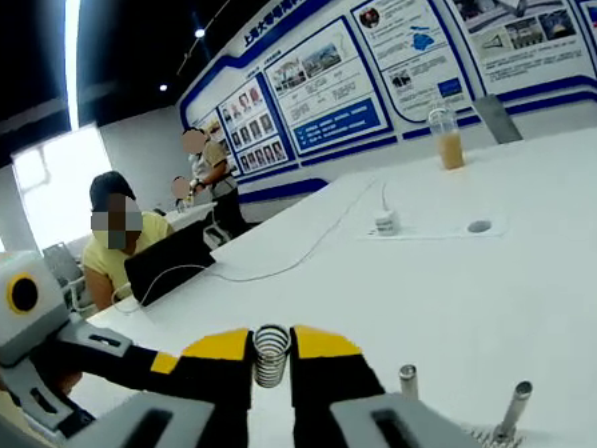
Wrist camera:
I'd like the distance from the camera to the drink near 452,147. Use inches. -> 26.9 inches or so.
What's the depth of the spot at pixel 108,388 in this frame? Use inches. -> Maybe 10.9 inches.
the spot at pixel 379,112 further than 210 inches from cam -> No
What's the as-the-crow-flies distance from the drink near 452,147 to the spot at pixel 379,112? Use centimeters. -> 167.2 centimeters or so.
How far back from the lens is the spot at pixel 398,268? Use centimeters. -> 38.3 centimeters from the camera.
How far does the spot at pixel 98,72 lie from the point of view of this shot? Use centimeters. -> 265.9 centimeters.
